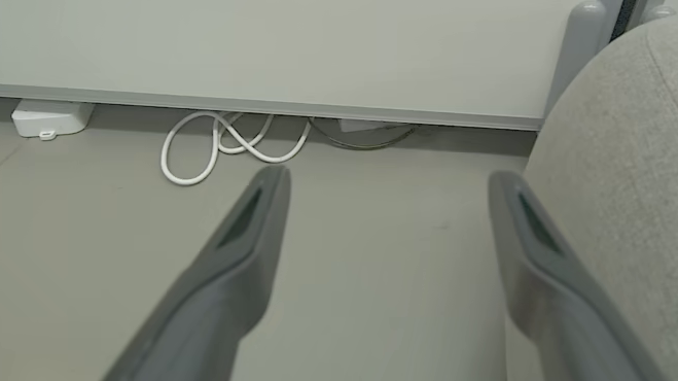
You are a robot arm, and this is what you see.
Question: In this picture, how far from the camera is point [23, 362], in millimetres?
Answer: ~515 millimetres

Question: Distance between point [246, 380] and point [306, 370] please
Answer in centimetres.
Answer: ~5.5 centimetres

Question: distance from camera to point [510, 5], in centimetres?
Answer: ~54.3 centimetres

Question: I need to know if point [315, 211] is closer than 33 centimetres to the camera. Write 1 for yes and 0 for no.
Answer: 0

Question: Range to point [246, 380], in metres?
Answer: ~0.492 metres

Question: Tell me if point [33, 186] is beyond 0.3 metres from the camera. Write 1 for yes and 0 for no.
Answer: 1

